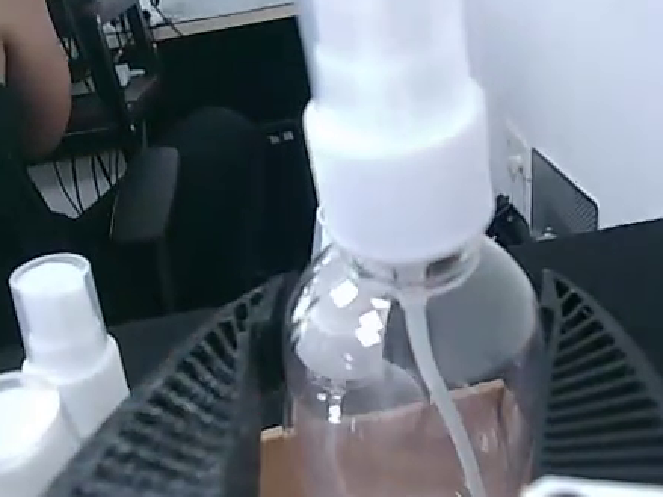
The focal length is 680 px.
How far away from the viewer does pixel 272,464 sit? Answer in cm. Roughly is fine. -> 25
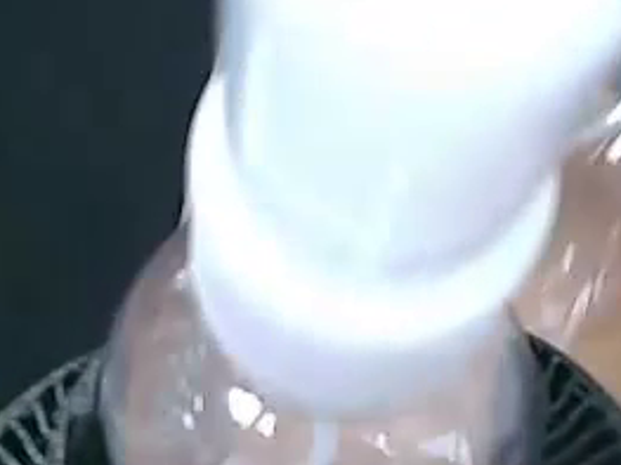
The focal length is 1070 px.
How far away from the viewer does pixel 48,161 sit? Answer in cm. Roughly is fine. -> 31
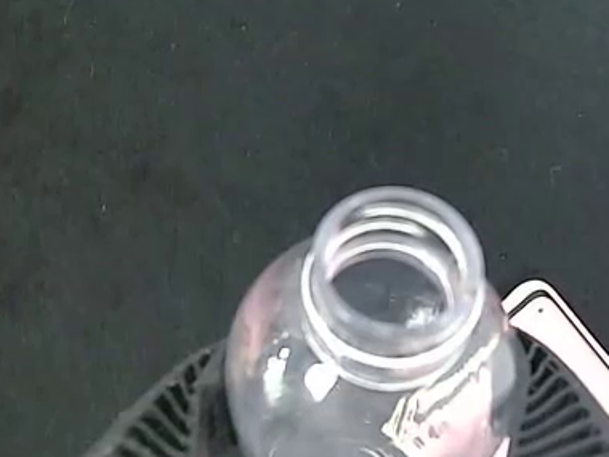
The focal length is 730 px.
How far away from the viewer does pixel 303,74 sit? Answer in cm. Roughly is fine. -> 26
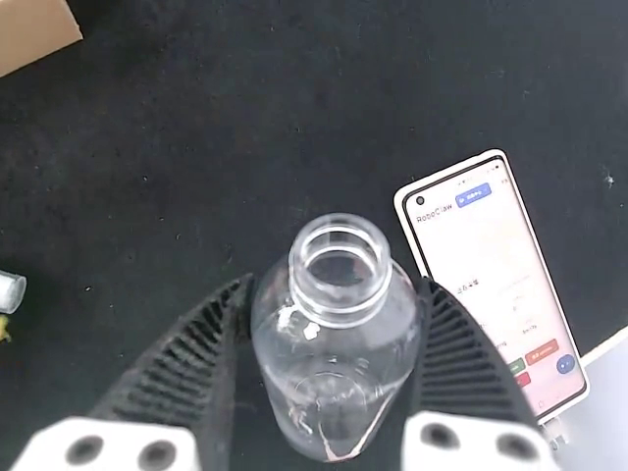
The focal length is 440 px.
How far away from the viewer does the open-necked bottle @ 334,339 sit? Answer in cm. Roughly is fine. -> 11
